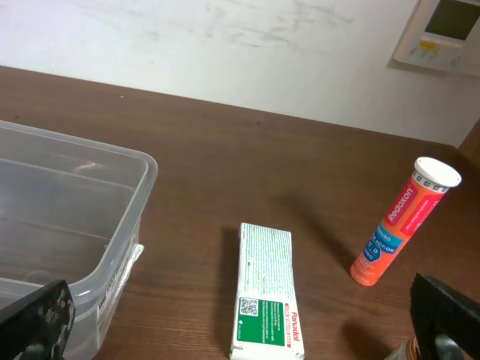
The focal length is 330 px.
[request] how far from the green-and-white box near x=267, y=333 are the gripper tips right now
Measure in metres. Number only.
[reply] 0.156
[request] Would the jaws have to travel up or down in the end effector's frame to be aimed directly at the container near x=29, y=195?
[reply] down
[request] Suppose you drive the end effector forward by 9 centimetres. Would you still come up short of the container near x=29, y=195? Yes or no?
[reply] yes
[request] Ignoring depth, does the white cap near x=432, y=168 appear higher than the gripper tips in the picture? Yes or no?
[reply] yes
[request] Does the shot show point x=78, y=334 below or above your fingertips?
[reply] below
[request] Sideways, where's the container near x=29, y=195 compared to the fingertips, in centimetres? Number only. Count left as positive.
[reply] 17.0
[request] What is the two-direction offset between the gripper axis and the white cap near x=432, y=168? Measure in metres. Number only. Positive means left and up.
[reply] -0.158, -0.026
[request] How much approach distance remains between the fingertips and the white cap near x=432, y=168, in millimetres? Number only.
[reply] 162
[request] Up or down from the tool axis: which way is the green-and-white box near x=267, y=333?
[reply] down
